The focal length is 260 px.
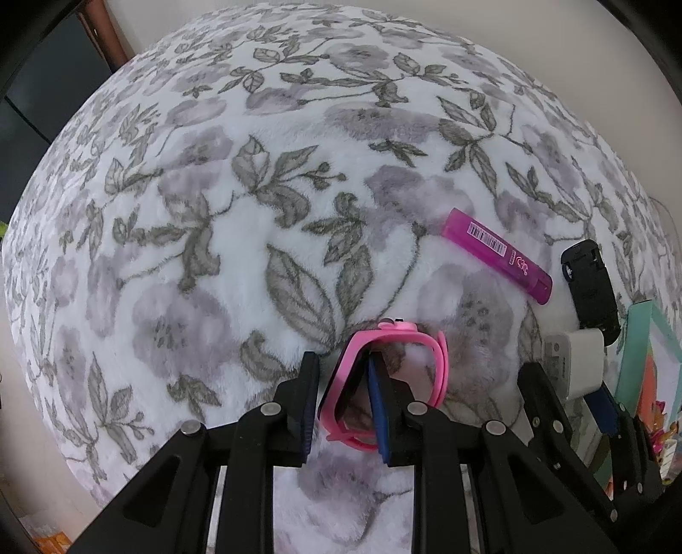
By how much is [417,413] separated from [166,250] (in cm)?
15.8

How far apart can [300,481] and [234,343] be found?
0.265 ft

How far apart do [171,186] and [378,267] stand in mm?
151

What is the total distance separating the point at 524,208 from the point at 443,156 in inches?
2.64

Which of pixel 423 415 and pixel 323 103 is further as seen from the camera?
pixel 323 103

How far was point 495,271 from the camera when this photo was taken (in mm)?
132

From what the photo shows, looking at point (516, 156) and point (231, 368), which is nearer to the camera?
point (231, 368)

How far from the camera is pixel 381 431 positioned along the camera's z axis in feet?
0.24

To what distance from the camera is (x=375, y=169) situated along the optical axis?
0.475ft

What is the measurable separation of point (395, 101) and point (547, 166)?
139mm

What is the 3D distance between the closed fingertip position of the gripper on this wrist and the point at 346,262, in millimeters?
50

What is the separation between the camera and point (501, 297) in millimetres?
129

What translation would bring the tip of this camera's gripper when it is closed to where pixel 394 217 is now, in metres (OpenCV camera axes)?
(0.030, -0.076, 0.008)

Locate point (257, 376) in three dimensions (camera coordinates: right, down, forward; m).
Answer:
(-0.041, 0.042, 0.121)

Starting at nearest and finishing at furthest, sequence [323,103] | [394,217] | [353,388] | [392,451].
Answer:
[392,451] < [353,388] < [394,217] < [323,103]

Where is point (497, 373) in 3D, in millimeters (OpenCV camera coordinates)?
(87, 44, 121)

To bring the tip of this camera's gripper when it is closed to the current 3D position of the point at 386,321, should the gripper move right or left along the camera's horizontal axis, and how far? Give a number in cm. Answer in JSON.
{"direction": "right", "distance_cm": 2.2}

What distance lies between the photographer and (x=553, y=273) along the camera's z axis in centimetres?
13.2

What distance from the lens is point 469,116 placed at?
0.16 metres

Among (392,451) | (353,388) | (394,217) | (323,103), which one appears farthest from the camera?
(323,103)

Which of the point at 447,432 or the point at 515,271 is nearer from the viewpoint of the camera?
the point at 447,432

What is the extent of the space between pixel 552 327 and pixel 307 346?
0.496ft

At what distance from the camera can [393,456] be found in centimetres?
6.3

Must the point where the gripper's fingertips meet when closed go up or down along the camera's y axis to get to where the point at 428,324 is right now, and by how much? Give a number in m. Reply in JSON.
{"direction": "up", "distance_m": 0.019}

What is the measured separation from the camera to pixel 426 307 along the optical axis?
0.13 metres

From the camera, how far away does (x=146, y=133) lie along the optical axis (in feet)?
0.52

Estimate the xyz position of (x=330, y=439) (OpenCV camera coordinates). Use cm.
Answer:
(-0.4, 6.9, 11.0)
